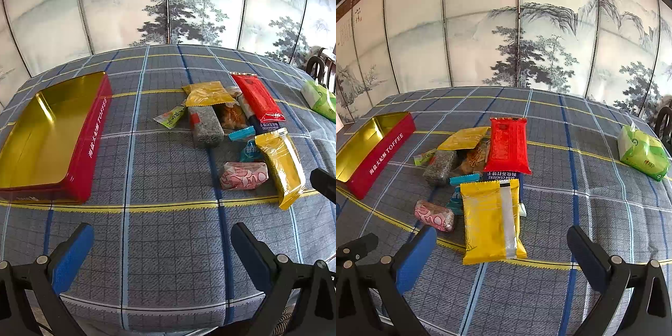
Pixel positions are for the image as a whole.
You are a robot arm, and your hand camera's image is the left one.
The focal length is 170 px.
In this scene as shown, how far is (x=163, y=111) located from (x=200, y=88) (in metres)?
0.072

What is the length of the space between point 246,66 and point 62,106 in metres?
0.496

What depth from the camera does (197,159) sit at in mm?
202

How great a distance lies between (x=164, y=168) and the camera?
19.6 centimetres

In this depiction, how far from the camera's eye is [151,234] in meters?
0.155

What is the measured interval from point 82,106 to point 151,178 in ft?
0.690

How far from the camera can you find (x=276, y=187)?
0.580 ft

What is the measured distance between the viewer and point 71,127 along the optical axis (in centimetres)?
24.3

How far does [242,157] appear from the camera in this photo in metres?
0.193

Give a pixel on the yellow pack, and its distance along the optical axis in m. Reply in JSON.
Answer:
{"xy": [282, 166], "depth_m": 0.169}

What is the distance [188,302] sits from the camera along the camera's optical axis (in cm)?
11.3

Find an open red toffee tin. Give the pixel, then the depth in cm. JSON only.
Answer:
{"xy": [88, 144], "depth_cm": 18.0}

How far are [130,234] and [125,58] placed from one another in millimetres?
469

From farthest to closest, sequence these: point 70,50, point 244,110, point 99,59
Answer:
point 70,50
point 99,59
point 244,110

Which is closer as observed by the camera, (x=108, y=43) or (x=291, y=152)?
(x=291, y=152)

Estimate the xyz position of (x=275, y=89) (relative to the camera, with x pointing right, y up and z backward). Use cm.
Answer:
(27.0, 20.1, -31.7)

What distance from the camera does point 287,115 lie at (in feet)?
0.859

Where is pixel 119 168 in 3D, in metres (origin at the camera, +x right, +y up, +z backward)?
(-0.059, 0.000, -0.198)

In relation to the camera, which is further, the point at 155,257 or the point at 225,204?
the point at 225,204
